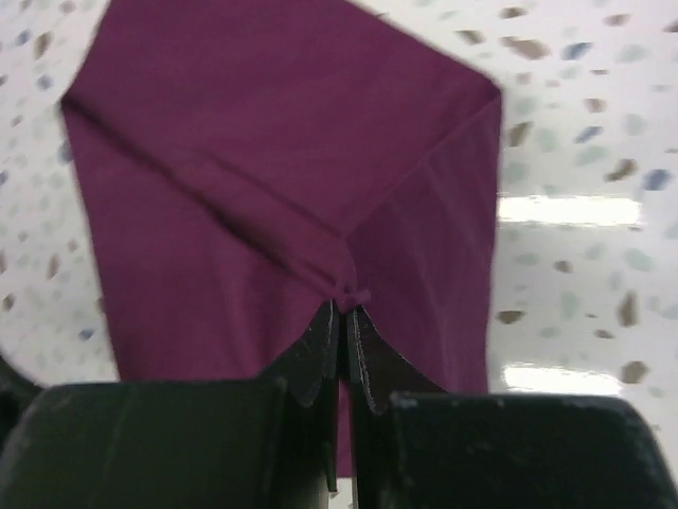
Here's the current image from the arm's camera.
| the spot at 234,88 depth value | 0.35 metres |
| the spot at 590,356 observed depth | 0.30 metres |
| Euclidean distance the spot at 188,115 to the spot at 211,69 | 0.04 metres |
